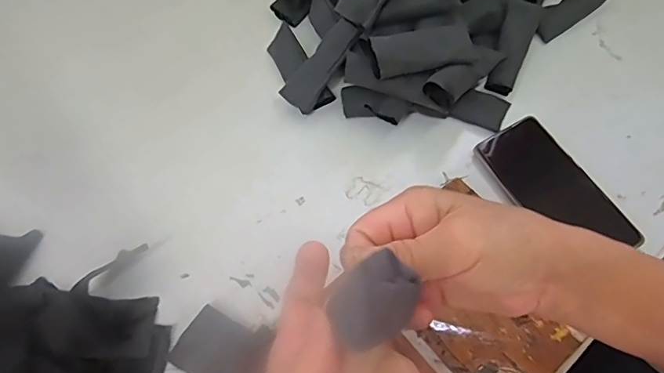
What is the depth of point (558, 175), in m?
0.46
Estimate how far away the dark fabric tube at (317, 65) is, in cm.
51.3
